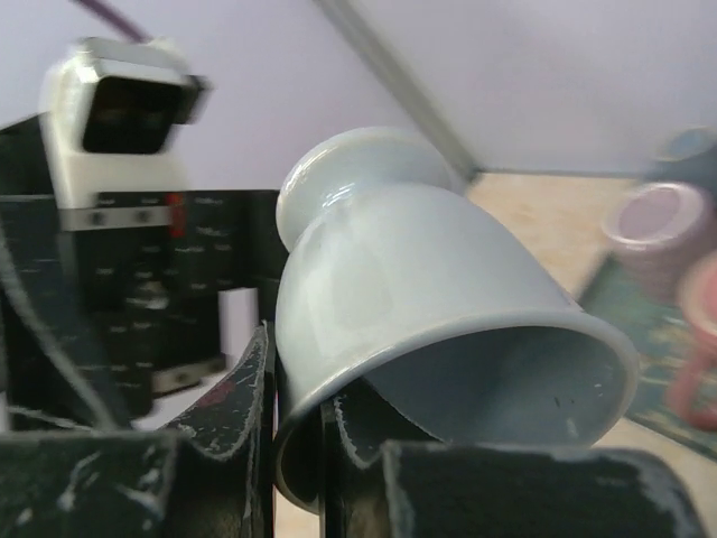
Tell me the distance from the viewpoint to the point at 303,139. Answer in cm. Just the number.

71.5

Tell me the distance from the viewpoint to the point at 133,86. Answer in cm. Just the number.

18.6

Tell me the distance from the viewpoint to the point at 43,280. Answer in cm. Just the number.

15.7

